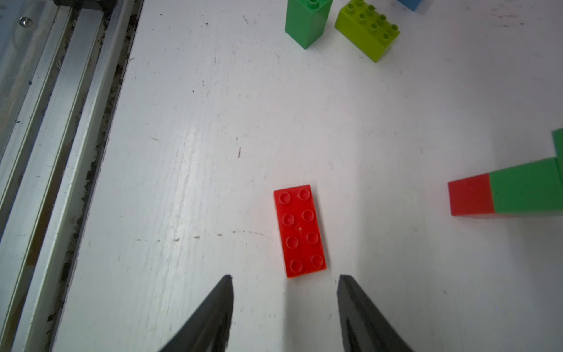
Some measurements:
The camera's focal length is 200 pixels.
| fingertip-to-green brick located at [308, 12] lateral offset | 0.02 meters to the right |
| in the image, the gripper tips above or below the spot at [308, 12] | below |
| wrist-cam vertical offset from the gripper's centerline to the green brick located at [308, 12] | 0.13 meters up |
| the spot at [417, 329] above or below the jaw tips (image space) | below |
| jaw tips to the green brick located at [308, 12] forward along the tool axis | 0.17 meters |
